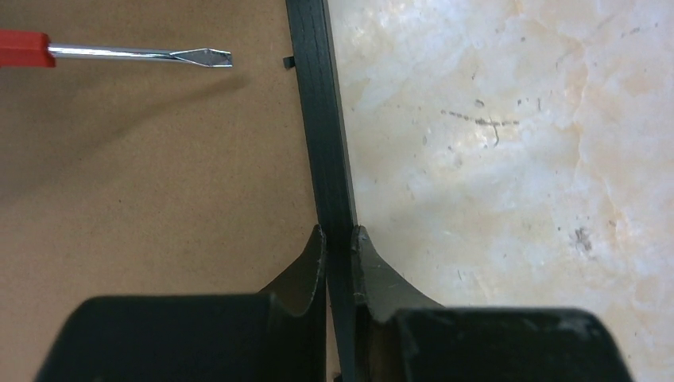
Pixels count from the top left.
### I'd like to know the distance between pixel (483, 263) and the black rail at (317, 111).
101 millimetres

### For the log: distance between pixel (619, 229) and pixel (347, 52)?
139 millimetres

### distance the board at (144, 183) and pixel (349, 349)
127 millimetres

